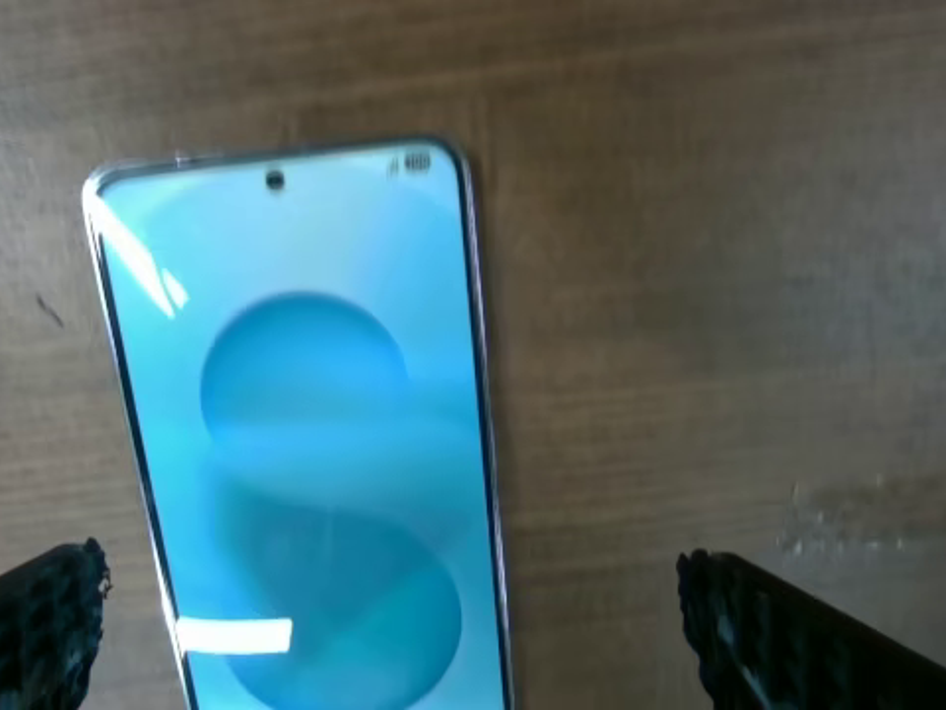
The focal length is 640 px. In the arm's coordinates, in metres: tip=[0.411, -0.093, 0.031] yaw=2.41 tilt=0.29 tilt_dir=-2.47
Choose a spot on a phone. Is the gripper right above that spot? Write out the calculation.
Phone: pixel (288, 259)
Going straight down, the gripper lands at: (391, 483)
Gap right in the image ≈ -0.020 m
Gap up in the image ≈ 0.046 m
Image right, in the arm's axes = (cos(yaw), sin(yaw)) = (cos(2.41), sin(2.41)) = (-0.744, 0.668)
Image up, in the arm's axes = (-sin(yaw), cos(yaw)) = (-0.668, -0.744)
Move = gap right * image right + gap up * image up = -0.020 * (-0.744, 0.668) + 0.046 * (-0.668, -0.744) = (-0.016, -0.048) m
New position = tip + move = (0.411, -0.093) + (-0.016, -0.048) = (0.395, -0.141) m
Length of the move = sqrt((-0.016)^2 + (-0.048)^2) = 0.051 m
Lined up (within 0.02 m)? 0.051 >= 0.02, so no
